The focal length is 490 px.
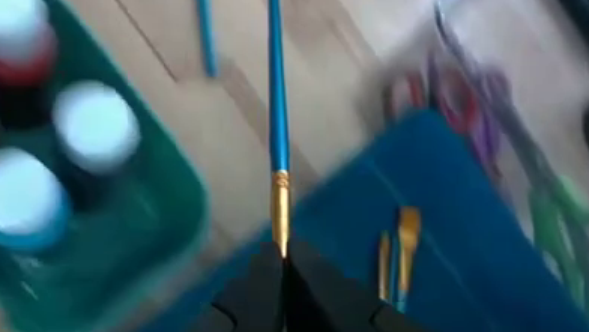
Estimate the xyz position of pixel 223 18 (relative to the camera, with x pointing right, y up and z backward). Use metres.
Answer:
(-0.048, 0.098, -0.327)

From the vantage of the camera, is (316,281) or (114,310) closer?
(316,281)

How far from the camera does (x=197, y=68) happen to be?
310 millimetres

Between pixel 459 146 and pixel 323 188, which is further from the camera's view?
pixel 323 188

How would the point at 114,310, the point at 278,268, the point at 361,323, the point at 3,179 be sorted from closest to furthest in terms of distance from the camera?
the point at 361,323, the point at 278,268, the point at 3,179, the point at 114,310

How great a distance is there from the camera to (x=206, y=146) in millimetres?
298

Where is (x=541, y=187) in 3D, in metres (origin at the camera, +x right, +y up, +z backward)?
(0.171, -0.015, -0.358)

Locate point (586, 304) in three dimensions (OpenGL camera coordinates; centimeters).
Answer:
(18.3, -8.7, -32.2)

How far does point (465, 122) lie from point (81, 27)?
10.28 inches

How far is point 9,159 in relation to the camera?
158 millimetres

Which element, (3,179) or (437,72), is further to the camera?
(437,72)

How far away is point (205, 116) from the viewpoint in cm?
30.3

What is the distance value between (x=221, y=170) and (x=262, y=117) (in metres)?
0.05

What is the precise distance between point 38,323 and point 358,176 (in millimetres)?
214

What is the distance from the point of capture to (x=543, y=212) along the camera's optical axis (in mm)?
353

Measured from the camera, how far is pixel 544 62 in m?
0.45

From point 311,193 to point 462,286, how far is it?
0.13 m

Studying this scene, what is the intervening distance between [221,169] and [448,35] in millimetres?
222

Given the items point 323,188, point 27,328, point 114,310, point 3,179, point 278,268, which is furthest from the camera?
point 323,188

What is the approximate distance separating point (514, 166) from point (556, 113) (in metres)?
0.10

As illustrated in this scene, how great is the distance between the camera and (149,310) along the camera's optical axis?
25.5cm

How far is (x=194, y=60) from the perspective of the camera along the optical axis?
12.22 inches

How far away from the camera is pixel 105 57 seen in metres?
0.23
